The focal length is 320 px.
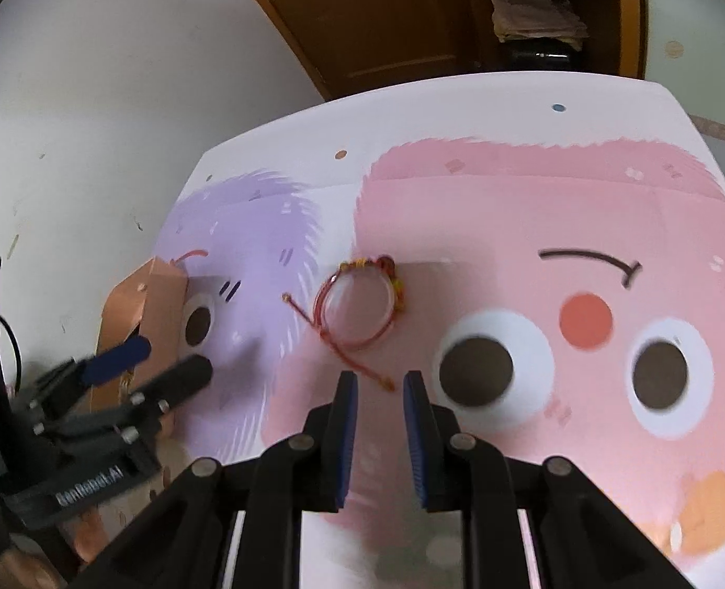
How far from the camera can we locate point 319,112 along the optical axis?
34.7cm

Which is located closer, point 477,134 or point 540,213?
point 540,213

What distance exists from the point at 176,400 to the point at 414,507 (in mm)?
134

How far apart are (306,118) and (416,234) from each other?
250mm

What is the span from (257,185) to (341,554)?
346mm

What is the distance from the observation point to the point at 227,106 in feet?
3.17

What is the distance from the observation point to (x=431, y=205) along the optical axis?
22.1cm

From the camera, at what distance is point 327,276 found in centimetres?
23.3

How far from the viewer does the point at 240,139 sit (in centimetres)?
41.3

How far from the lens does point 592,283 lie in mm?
152

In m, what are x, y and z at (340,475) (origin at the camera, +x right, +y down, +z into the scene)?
(-0.006, 0.045, 0.071)

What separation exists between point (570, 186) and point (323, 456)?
222 millimetres

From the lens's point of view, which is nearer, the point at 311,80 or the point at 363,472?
the point at 363,472

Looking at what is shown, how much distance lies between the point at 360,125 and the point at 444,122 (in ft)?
0.30

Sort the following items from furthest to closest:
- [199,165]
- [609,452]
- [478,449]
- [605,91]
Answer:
1. [199,165]
2. [605,91]
3. [609,452]
4. [478,449]

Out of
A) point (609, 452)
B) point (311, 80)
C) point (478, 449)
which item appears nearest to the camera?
point (478, 449)

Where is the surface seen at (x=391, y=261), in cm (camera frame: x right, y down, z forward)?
(1.9, -2.2, 20.8)

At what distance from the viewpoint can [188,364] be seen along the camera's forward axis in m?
0.14

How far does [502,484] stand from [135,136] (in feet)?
3.54

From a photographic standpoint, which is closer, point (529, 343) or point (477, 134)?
point (529, 343)

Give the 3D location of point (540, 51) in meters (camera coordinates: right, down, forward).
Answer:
(0.509, -0.721, 0.627)

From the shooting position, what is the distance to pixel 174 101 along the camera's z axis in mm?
772

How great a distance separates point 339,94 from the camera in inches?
57.24
